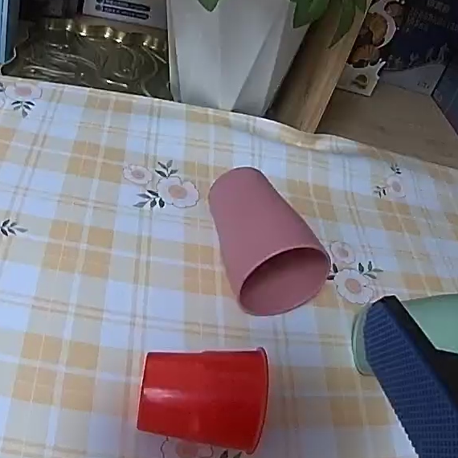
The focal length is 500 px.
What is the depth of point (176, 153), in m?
0.479
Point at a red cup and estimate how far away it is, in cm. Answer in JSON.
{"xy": [198, 397], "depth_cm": 23.9}
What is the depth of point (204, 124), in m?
0.513
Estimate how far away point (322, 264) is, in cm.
33.7
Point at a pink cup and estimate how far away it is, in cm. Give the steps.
Location: (247, 201)
Edge pixels: (226, 171), (297, 306)
Apparent size = sqrt((297 - 226)^2 + (306 - 171)^2) = 153 px
True size ≈ 12.0 cm
Depth = focal length * true size / apparent size = 500 * 12.0 / 153 = 39.2 cm
